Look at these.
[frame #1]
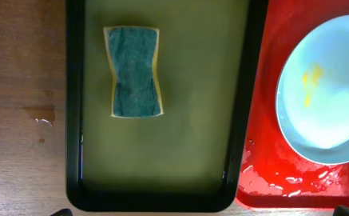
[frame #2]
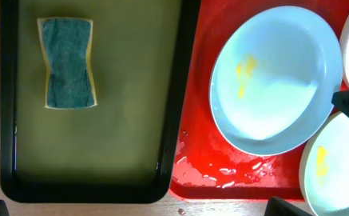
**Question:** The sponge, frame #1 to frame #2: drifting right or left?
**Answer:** left

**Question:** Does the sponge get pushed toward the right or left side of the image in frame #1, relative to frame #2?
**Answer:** right

